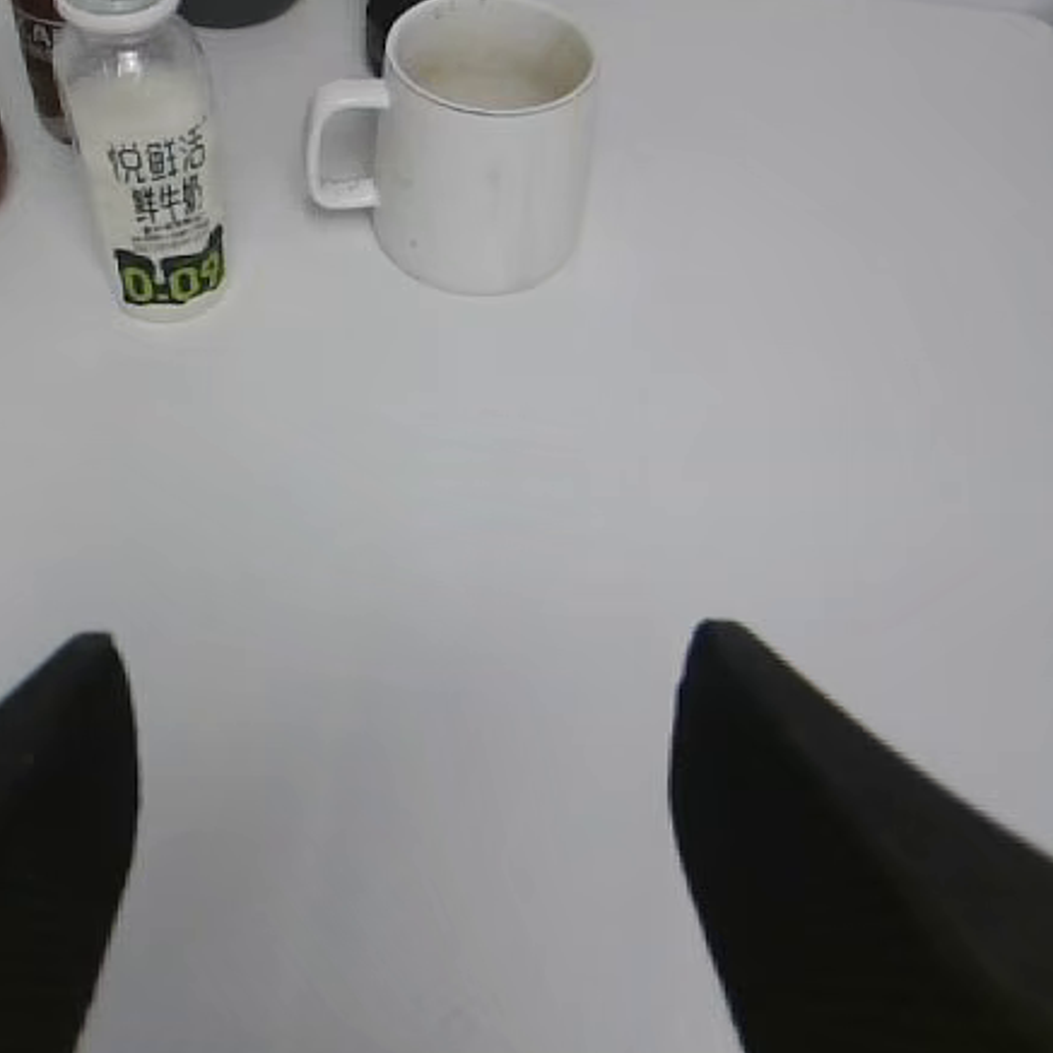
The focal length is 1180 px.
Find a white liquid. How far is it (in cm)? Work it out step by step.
Pixel: (143, 133)
Opposite edges: (91, 206), (217, 183)
Size in pixels = √((217 − 91)² + (206 − 183)²) = 128 px
True size ≈ 4.4 cm
Depth = focal length × true size ÷ size in pixels = 1180 × 4.4 ÷ 128 = 40.6 cm
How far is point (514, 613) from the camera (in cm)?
38.8
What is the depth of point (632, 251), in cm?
49.1
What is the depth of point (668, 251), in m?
0.492
